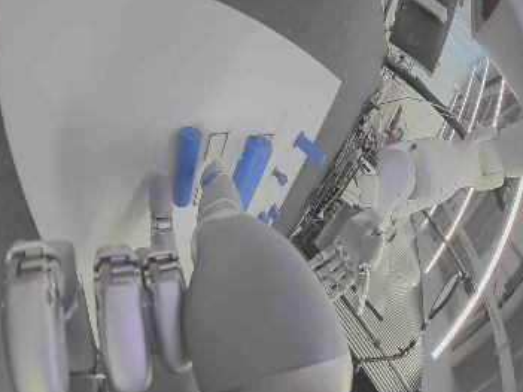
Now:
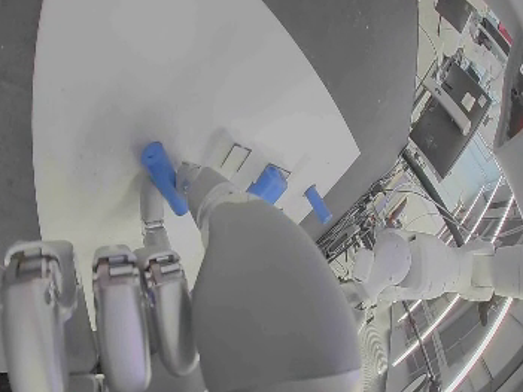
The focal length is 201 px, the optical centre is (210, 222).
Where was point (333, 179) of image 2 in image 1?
[319, 120]
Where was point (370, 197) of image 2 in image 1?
[364, 117]
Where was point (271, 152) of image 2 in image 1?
[249, 124]
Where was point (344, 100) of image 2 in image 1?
[310, 41]
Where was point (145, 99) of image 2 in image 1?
[117, 135]
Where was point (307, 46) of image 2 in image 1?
[256, 10]
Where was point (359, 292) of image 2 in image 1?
[372, 218]
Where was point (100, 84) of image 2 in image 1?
[74, 143]
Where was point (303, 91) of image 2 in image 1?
[264, 53]
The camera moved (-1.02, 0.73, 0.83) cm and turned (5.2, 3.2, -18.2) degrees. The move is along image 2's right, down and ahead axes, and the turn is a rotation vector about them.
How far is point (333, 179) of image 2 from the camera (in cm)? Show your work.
Match in image 1: (319, 120)
Lens distortion: too large to triangulate
Estimated depth ≈ 30.3 cm
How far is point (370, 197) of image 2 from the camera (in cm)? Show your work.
Match in image 1: (364, 117)
Lens distortion: too large to triangulate
Estimated depth ≈ 55.7 cm
